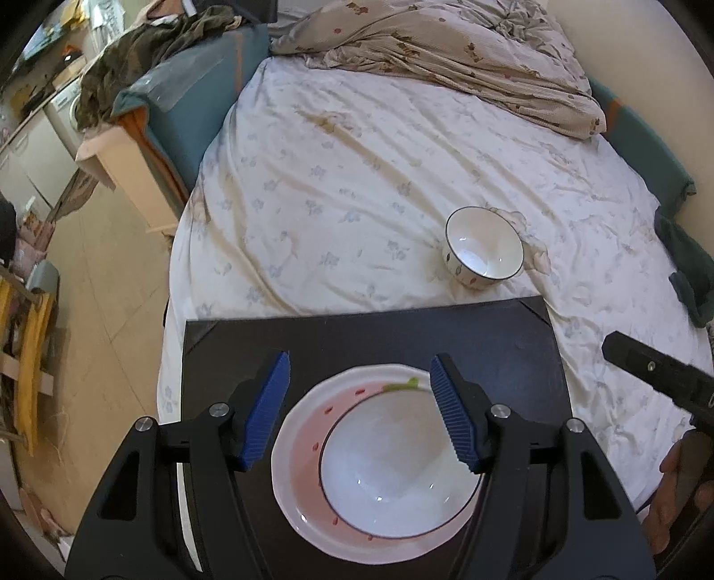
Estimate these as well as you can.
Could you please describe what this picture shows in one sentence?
A black two-fingered gripper with blue pads is held over a white bowl on a pink-rimmed plate, which rests on a dark board on a bed with a floral sheet, with a small white cup nearby.
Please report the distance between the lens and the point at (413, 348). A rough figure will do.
0.30 meters
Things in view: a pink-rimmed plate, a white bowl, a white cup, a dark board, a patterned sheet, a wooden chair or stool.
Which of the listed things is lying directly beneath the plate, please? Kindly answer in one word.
Board
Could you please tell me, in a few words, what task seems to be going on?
Handling a bowl on a plate
